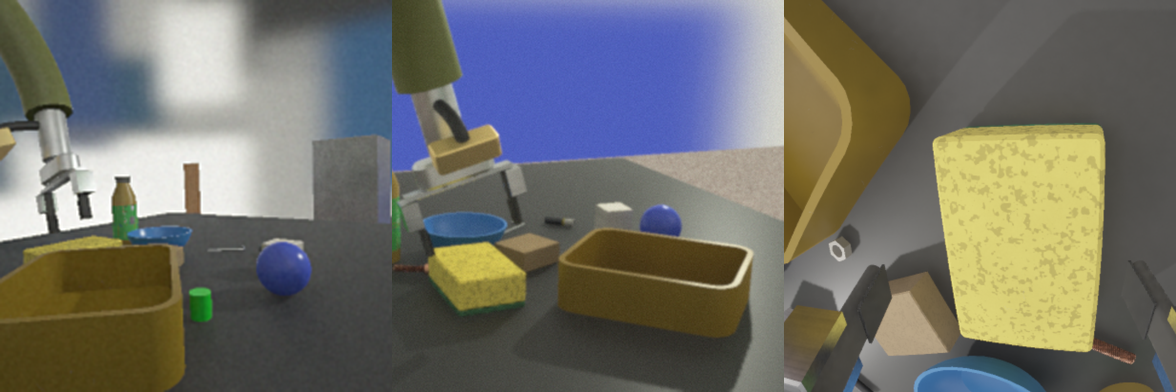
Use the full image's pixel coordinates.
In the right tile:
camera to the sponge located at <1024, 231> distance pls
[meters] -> 0.142
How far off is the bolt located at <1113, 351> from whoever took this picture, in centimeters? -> 18.3
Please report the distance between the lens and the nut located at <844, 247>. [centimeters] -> 23.2
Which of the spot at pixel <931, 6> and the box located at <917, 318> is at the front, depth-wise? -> spot at pixel <931, 6>
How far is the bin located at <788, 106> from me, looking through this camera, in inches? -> 8.5
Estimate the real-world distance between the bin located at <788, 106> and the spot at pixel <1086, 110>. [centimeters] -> 21.1
